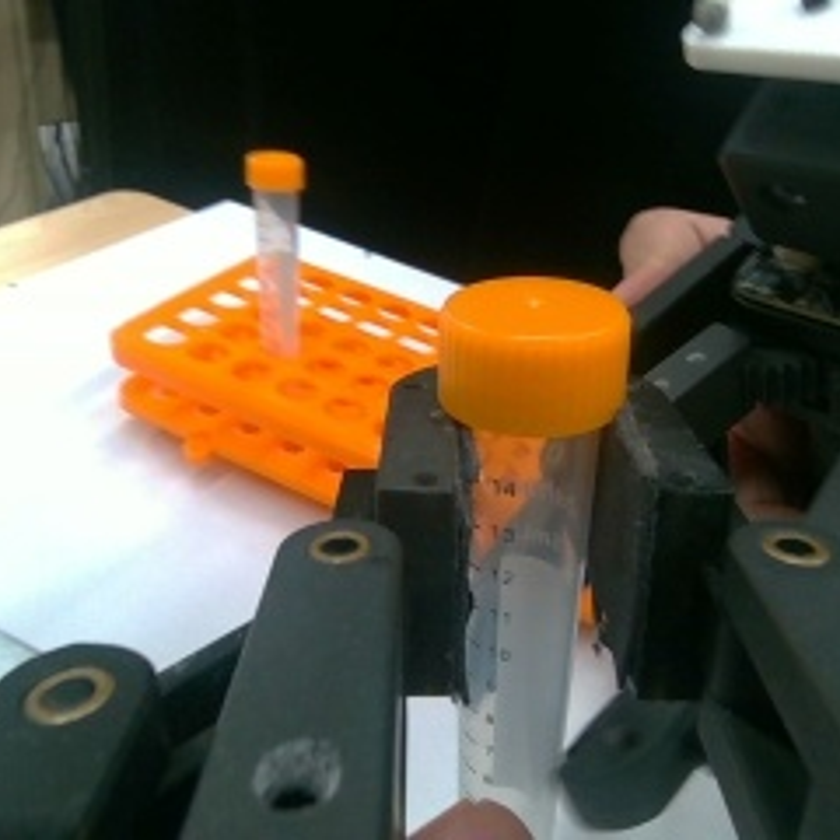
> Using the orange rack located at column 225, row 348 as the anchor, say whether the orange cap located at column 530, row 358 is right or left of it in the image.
Right
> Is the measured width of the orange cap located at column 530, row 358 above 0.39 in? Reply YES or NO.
YES
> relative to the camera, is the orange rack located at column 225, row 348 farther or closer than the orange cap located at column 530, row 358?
Farther
